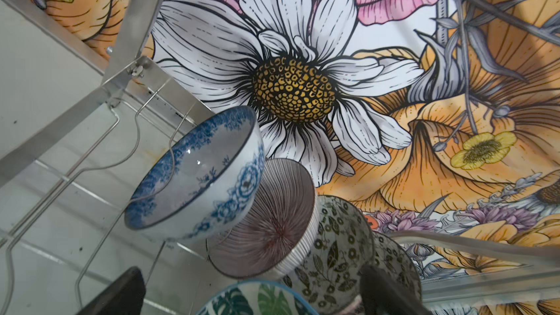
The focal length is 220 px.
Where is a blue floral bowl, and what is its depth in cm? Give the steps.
Location: (204, 200)
Edge pixels: (150, 237), (259, 132)
Apparent size = √((259 - 150)² + (237 - 132)²) = 151 px
Actual size ≈ 8.9 cm
Depth = focal length · actual size / apparent size = 220 · 8.9 / 151 = 13.0 cm
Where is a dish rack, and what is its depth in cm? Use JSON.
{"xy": [34, 229], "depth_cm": 16.0}
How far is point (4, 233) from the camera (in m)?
0.149
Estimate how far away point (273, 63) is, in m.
0.258
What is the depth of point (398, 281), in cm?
23.4
